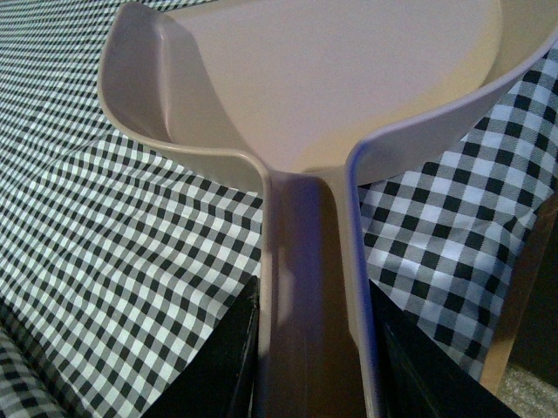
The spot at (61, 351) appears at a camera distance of 32.4 cm.
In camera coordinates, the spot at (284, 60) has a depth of 20.7 cm.
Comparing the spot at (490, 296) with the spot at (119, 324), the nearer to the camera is the spot at (490, 296).
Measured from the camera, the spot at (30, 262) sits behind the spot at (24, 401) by 13.9 cm.
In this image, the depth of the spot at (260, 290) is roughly 8.9 cm.
